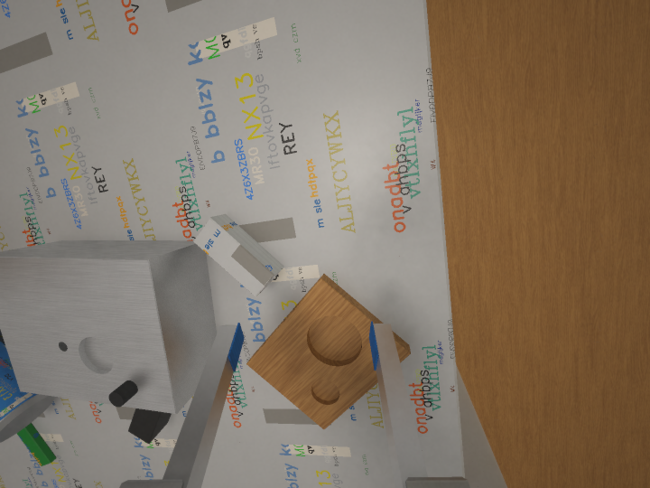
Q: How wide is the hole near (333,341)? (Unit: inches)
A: 1.5 inches
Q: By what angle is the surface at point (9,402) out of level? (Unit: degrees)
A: 68°
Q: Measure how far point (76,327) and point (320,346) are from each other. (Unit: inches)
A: 6.3 inches
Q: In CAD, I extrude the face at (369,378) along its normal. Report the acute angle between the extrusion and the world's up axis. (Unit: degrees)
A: 0°
